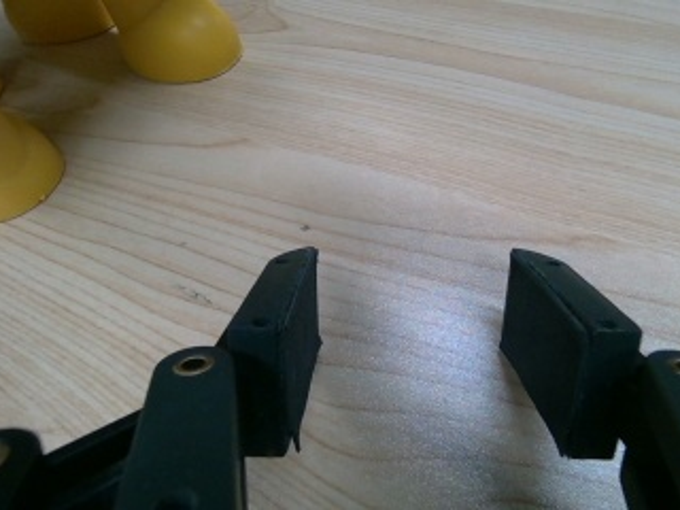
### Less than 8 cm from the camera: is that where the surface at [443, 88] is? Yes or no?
No.

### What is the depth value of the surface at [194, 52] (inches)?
6.7

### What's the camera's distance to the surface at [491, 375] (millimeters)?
103

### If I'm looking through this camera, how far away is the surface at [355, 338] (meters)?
0.113

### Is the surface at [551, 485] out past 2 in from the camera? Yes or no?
Yes.

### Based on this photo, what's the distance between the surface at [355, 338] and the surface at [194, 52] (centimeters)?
12.3

